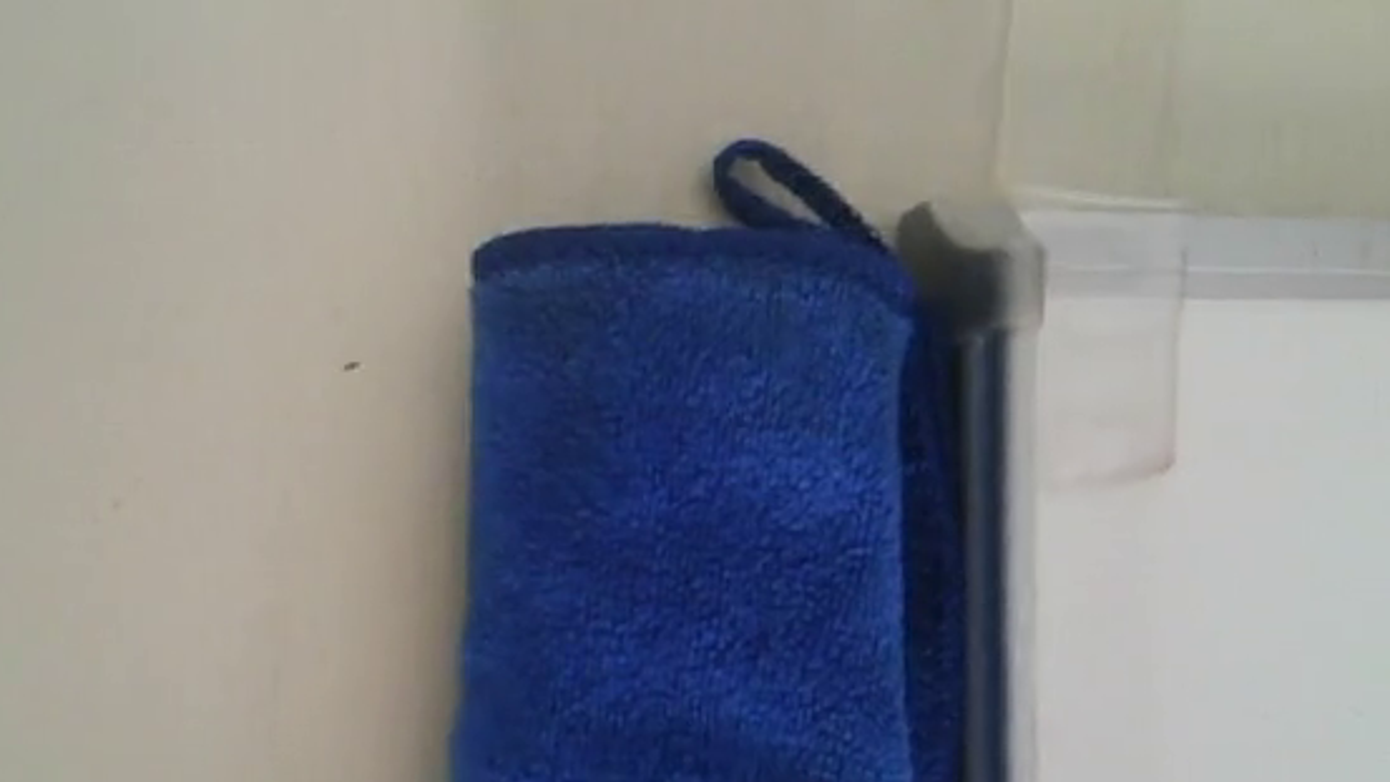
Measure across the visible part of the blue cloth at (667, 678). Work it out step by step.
Physical span: about 7.7 cm
Edges: (461, 666), (961, 696)
Span in pixels = sqrt((961 - 461)^2 + (696 - 666)^2) = 501 px
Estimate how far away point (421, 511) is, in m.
0.198
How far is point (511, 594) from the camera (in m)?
0.169
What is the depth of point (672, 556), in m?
0.165
